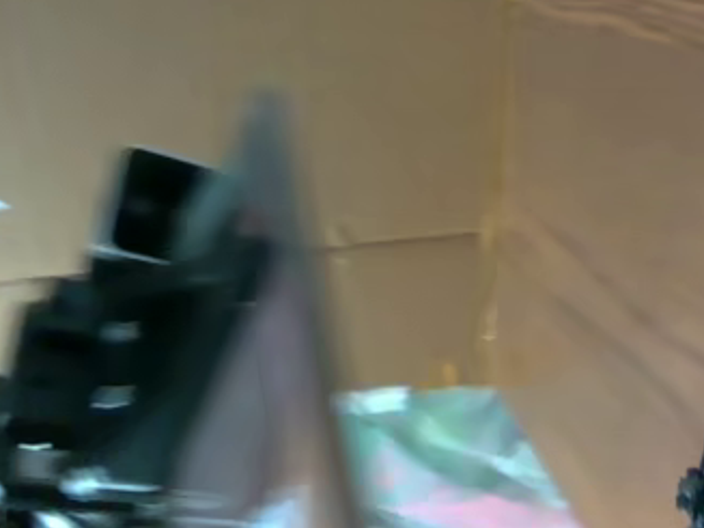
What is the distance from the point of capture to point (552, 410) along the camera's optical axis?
2.326 ft

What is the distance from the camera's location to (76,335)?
0.198m

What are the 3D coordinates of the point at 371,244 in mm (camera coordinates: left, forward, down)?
(-21, 810, -23)

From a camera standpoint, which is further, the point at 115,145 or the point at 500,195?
the point at 500,195

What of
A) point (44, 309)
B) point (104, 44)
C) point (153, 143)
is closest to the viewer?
point (44, 309)

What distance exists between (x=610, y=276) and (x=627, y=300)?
0.093 ft

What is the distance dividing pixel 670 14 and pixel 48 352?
1.398 ft

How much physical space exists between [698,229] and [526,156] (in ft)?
0.874

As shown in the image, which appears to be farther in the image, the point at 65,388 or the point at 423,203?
the point at 423,203

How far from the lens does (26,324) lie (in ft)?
0.672

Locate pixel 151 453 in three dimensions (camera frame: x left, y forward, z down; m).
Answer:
(0.051, 0.178, 0.049)

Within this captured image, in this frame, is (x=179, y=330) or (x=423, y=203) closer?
(x=179, y=330)

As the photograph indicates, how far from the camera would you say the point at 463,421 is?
95.7 cm

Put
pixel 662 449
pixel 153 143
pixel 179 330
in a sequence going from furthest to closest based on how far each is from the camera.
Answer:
pixel 153 143 → pixel 662 449 → pixel 179 330

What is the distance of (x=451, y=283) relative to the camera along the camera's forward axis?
84.8 cm

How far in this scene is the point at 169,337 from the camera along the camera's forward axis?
184 millimetres

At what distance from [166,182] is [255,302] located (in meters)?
0.090

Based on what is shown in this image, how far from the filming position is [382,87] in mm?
730

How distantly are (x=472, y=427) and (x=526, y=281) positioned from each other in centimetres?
30.7

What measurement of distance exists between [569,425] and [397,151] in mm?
329

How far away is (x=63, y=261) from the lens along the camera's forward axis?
740 millimetres

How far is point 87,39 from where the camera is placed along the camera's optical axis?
656mm

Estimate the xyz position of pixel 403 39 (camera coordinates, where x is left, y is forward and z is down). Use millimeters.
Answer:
(-52, 712, -229)
